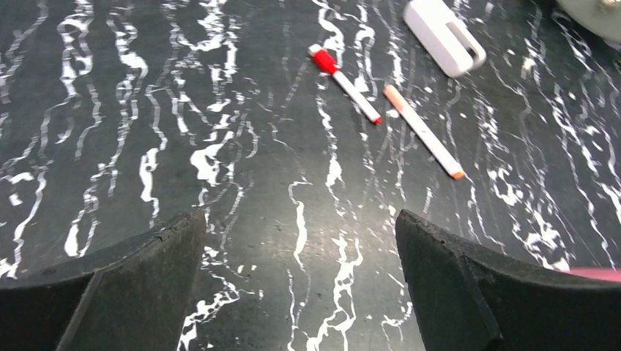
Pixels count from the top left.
### Suppose the planner flips the frame vertically. Which side, right or left, holds the orange-tipped marker at (412, 118)?
Right

### If y grows downward from the top of the photo, does the orange-tipped marker at (412, 118) have a bigger y than the red-capped marker at (324, 61)?
Yes

